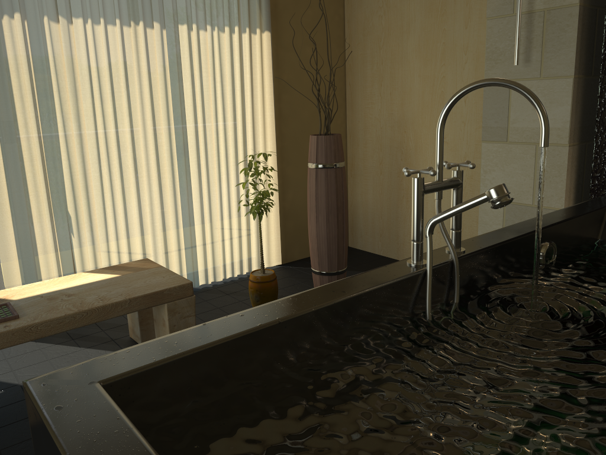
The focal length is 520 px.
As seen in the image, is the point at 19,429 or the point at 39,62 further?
the point at 39,62

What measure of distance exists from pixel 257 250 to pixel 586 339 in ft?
8.83

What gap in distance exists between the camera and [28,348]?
266cm

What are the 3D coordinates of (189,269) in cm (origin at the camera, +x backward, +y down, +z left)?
(-337, 32, 73)

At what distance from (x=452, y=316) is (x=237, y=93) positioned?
2.43 m

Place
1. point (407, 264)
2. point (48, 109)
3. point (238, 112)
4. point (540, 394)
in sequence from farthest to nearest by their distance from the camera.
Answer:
point (238, 112)
point (48, 109)
point (407, 264)
point (540, 394)

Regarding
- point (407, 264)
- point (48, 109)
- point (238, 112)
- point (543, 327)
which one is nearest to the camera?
point (543, 327)

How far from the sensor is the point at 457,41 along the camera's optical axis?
3181 millimetres

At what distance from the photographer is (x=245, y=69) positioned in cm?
338

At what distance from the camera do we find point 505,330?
1.23 meters

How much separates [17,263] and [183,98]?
1295 millimetres

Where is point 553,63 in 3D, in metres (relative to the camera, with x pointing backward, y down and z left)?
(-2.45, -0.73, -1.17)

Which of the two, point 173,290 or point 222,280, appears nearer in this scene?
point 173,290

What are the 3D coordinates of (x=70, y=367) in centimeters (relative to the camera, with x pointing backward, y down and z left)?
(-88, 25, 39)

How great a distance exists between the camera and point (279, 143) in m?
3.69

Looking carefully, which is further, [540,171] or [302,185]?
[302,185]

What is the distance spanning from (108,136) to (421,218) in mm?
2146

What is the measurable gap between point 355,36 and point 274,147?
40.8 inches

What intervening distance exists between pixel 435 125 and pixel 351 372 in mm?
2641

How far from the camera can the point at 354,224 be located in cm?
418

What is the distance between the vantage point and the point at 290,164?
3.78 m

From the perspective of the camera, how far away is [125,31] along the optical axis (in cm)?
288

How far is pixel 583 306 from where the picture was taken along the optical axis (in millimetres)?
1329
